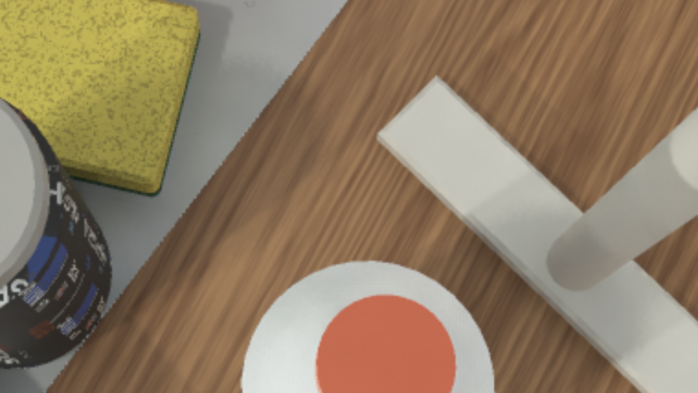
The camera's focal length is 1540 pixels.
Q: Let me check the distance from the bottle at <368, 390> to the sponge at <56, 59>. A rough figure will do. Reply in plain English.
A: distance from the bottle at <368, 390> to the sponge at <56, 59> is roughly 24cm
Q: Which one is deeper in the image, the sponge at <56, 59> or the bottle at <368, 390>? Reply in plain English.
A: Depth comparison of the bottle at <368, 390> and the sponge at <56, 59>: the farther is the sponge.
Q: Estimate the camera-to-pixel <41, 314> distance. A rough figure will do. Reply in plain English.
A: Relative to the camera, pixel <41, 314> sits at a depth of 44cm.
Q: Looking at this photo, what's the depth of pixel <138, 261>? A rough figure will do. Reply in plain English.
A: In this image, the depth of pixel <138, 261> is roughly 54cm.
